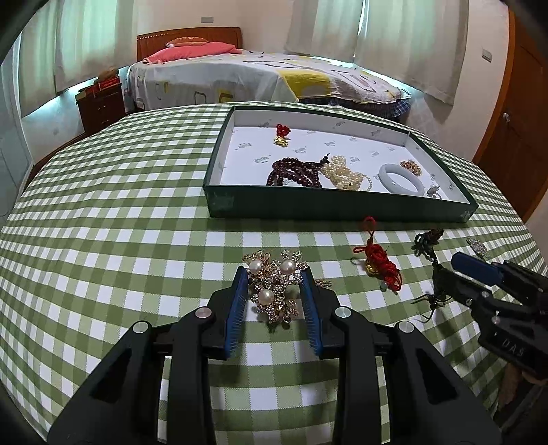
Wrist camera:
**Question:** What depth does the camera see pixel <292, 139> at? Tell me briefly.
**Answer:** 292 millimeters.

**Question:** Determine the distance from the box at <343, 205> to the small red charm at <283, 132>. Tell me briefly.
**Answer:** That's roughly 165 millimeters.

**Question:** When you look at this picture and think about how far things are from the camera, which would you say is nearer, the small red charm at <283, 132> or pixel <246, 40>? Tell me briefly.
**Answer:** The small red charm at <283, 132> is nearer the lens.

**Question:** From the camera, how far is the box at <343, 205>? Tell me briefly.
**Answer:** It's roughly 170 millimeters from the lens.

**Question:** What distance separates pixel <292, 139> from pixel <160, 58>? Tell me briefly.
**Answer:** About 1963 millimeters.

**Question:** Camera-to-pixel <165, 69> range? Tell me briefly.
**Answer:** The depth is 847 millimeters.

